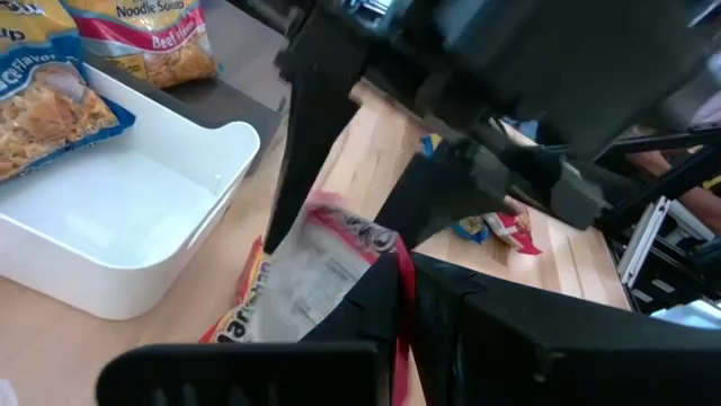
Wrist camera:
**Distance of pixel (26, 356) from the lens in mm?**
around 190 millimetres

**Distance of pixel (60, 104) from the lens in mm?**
around 237 millimetres

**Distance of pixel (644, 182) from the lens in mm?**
around 604 millimetres

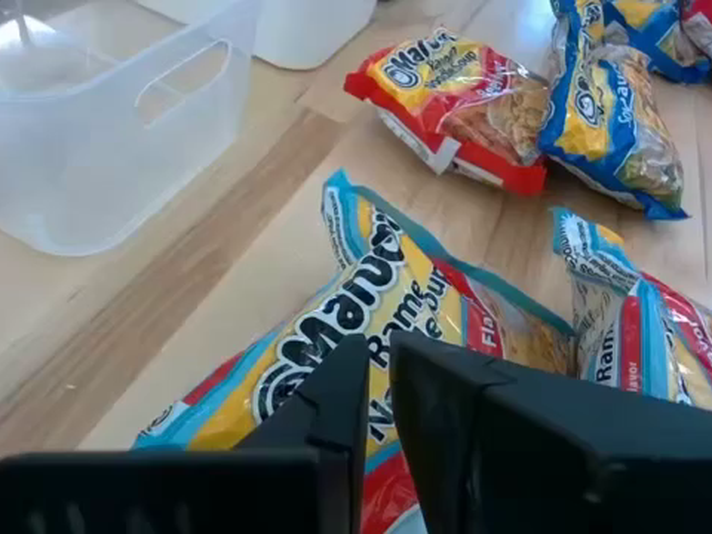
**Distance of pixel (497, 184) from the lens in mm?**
around 261 millimetres

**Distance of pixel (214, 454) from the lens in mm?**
around 35 millimetres

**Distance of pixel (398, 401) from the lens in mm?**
around 92 millimetres

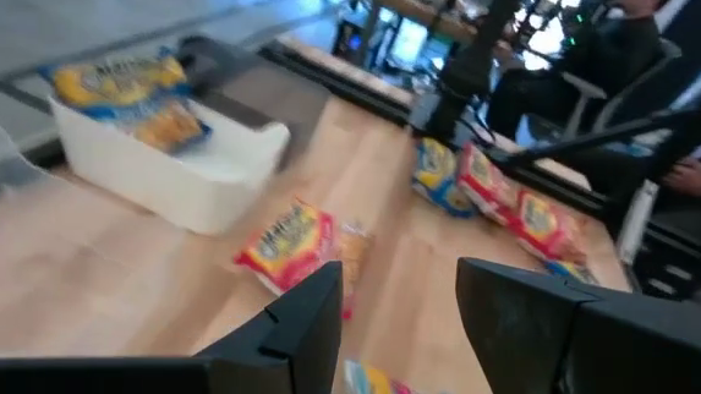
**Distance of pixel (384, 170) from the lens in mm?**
around 619 millimetres

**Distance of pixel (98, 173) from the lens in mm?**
around 393 millimetres

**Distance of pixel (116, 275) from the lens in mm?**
around 337 millimetres

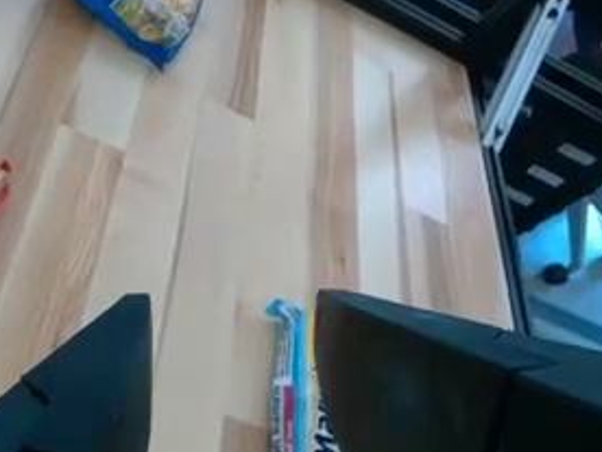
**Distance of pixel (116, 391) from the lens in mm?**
around 70 millimetres

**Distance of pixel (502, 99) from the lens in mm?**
around 692 millimetres

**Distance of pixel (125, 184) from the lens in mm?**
around 418 millimetres

